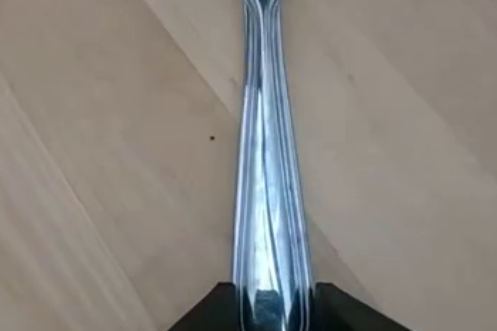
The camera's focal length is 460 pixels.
1. aim check on the table knife seen at (270, 174), tolerance 1 centimetre
[A] No [B] Yes
A
2. what's the forward distance to the table knife seen at (270, 174) from the fingertips along the gripper's axis
In centimetres, please.
1.4 centimetres
